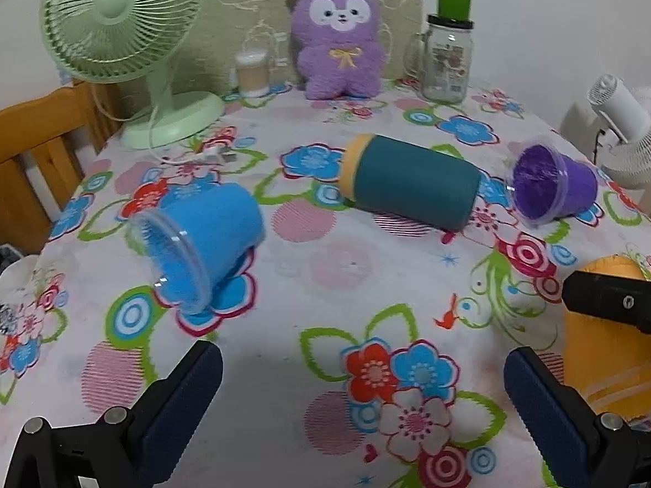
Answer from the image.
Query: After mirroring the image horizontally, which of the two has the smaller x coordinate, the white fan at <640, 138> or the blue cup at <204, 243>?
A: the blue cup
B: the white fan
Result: B: the white fan
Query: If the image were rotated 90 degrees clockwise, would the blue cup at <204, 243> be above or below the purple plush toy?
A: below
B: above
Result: B: above
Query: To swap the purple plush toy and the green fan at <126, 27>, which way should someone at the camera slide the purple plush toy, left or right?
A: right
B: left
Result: B: left
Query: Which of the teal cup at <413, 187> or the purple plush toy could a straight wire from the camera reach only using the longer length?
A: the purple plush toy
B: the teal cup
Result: A: the purple plush toy
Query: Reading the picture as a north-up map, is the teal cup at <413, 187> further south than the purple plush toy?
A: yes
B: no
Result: A: yes
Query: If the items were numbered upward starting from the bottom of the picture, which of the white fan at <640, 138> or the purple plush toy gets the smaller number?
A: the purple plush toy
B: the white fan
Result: B: the white fan
